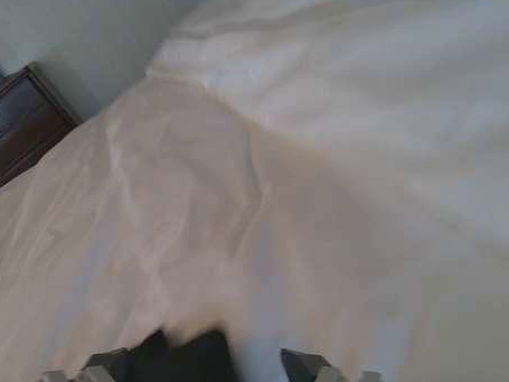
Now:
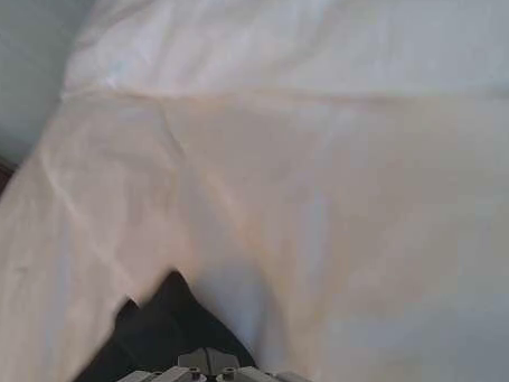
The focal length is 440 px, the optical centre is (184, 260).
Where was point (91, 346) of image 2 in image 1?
[104, 349]
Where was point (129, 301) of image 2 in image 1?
[159, 332]
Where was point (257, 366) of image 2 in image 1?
out of view
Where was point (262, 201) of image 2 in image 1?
[337, 292]
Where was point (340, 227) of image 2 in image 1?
[416, 364]
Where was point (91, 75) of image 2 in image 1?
[186, 66]
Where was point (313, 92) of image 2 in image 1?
[428, 202]
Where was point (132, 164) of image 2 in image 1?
[203, 179]
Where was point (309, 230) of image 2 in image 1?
[380, 349]
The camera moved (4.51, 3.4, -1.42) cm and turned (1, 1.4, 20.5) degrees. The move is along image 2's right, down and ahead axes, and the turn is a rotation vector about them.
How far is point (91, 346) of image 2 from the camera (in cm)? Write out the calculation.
Match in image 1: (104, 349)
Lens distortion: small
Corrected for the turn = (104, 349) rotated by (-1, -1.4, -20.5) degrees = (131, 382)
Parallax in x = 131 - 91 = 40 px
Pixels from centre = 131 - 184 = -53 px
Depth = (focal length * move right - pixels from centre * move ahead) / parallax = (440 * 4.51 - (-53) * (-1.42)) / 40 = (1984.4 - 75.26) / 40 = 1909.14 / 40 = 47.7 cm
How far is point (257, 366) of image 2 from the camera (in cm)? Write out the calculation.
Match in image 1: out of view, so can't triangulate
Depth ~ 27.6 cm
